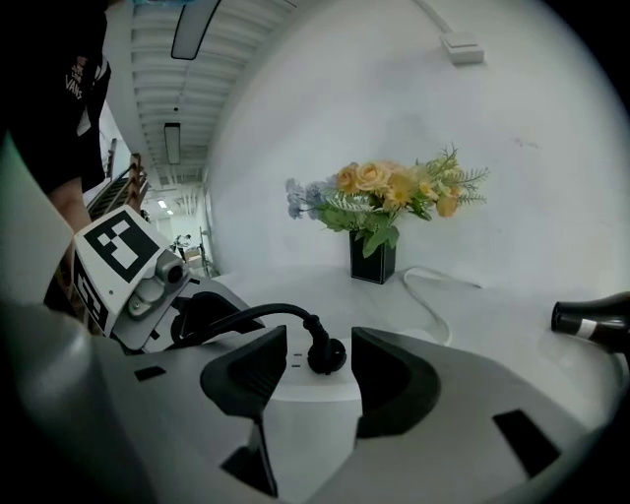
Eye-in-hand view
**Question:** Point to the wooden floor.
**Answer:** no wooden floor in view

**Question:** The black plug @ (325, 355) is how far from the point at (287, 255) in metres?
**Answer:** 0.666 metres

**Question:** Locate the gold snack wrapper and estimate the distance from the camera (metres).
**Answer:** not visible

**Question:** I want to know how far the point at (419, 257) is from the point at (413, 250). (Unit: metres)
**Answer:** 0.023 metres

